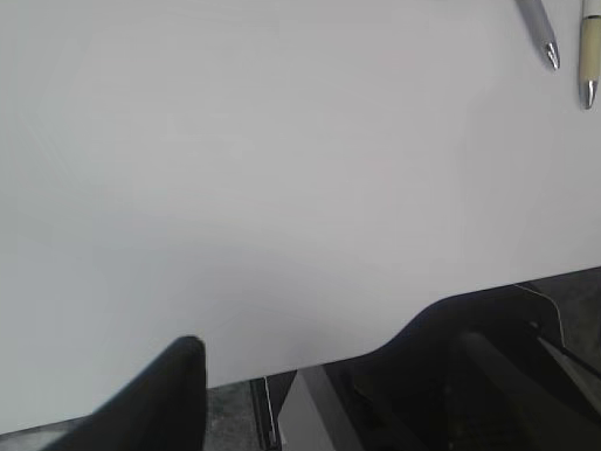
What's the distance to point (177,0) from the camera position? Measure in metres.
~0.322 m

How far does the camera sit from point (47,39)? Measure in metres.
~0.315 m

Point (53,23) vs point (511,381): is the first one farther from the camera?
yes

